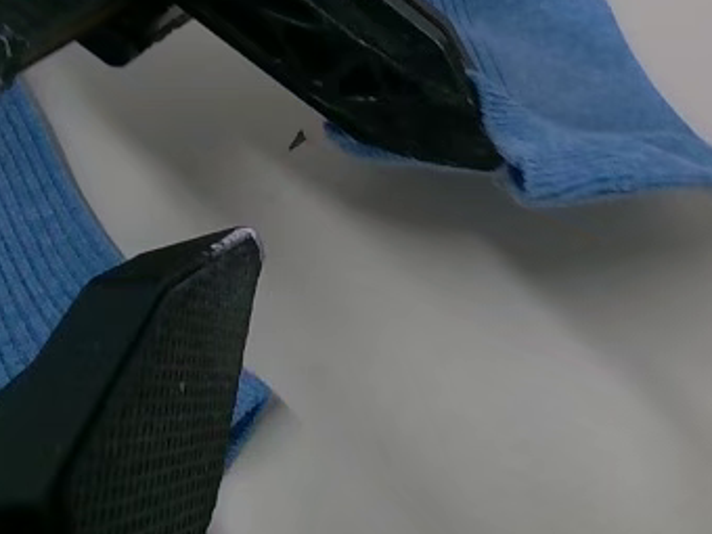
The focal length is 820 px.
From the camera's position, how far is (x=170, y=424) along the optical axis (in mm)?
79

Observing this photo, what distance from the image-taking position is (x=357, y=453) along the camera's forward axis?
0.184m

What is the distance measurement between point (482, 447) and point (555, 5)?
122 mm

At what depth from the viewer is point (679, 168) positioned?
0.593 ft

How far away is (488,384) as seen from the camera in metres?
0.190

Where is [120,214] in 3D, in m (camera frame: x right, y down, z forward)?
(-0.056, -0.013, 0.207)

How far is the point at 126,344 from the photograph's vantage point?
0.237ft

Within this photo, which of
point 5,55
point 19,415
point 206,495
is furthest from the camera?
point 5,55

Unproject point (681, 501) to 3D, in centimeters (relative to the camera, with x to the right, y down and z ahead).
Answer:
(7.0, 5.1, 17.6)

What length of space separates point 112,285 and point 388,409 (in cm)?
11.4

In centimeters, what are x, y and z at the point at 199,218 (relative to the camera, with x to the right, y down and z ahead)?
(-3.7, -1.2, 20.7)

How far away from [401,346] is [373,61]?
6.8cm

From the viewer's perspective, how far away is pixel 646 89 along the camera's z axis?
207mm

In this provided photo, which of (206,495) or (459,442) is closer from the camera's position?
(206,495)

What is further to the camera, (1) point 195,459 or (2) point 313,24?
(2) point 313,24

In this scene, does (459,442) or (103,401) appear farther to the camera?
(459,442)

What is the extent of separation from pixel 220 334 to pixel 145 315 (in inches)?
0.73

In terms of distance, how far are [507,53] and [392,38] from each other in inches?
2.75

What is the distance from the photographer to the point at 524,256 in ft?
0.660

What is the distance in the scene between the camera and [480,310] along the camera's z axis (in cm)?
19.6

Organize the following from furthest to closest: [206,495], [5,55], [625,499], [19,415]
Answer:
1. [625,499]
2. [5,55]
3. [206,495]
4. [19,415]

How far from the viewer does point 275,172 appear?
0.213 m

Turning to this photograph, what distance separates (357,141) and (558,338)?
0.067 metres
